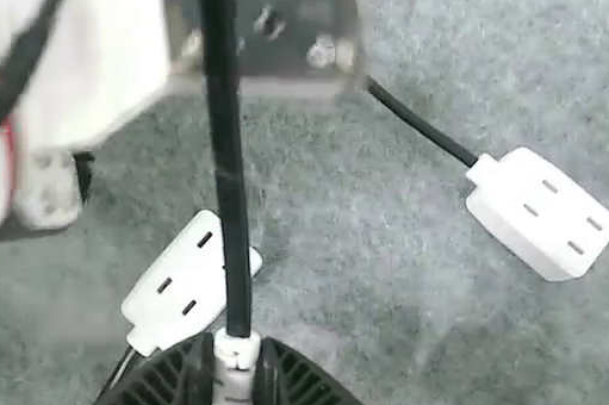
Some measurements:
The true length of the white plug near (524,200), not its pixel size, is 2 in.
